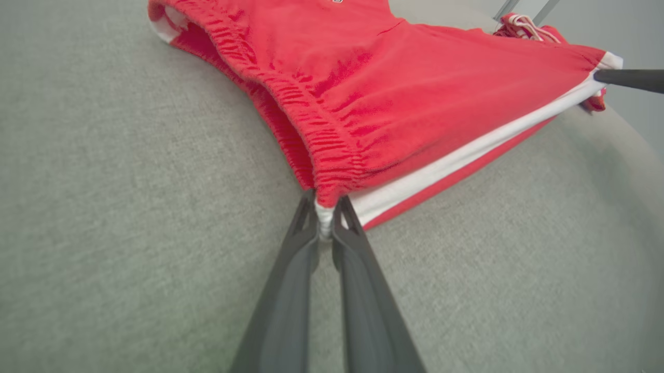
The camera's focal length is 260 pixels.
Give me the depth of the garment at (363, 99). Roughly is fine.
=> 16 centimetres.
depth of pixel (502, 54)
Roughly is fine.
=> 25 centimetres.
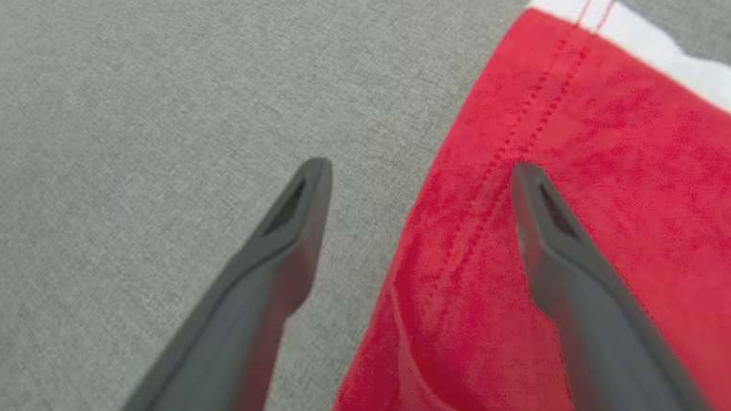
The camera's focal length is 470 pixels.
Give me the depth of pixel (220, 213). Roughly is fine.
=> 20 centimetres.
depth of pixel (69, 196)
Roughly is fine.
=> 23 centimetres.
